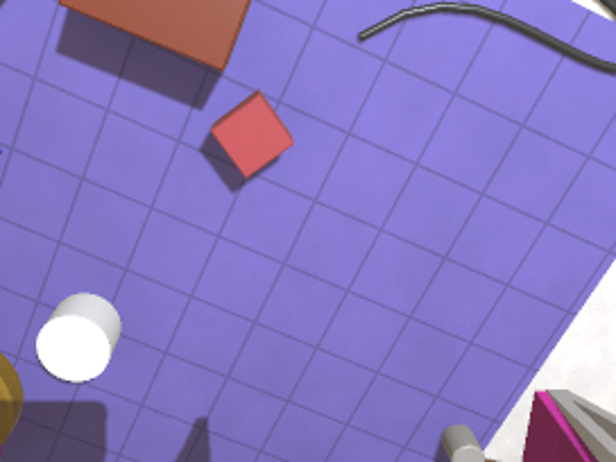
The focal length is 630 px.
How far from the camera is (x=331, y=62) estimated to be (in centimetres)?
35.3

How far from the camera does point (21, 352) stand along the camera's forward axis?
392 millimetres

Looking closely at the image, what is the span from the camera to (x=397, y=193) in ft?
1.244

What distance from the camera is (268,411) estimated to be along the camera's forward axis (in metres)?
0.419

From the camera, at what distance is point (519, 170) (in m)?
0.381

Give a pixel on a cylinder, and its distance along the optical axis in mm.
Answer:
[80, 338], 357 mm

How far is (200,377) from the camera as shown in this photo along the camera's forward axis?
1.336 ft

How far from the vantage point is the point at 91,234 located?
0.372 m

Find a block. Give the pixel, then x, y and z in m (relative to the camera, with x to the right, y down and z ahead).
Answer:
[252,134], at (-0.030, -0.050, 0.330)

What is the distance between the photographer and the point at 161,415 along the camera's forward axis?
414mm
